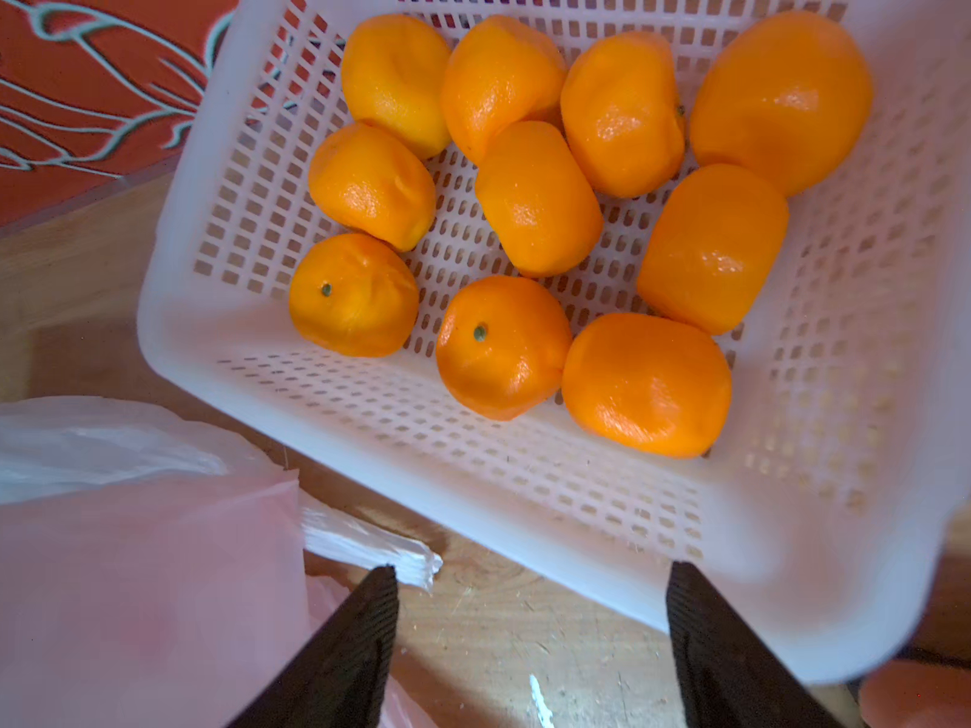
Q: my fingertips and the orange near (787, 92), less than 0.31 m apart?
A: yes
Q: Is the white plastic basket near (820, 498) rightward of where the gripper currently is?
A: yes
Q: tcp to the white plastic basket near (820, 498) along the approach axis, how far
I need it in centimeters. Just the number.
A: 4.5
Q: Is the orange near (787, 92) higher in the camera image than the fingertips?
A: yes
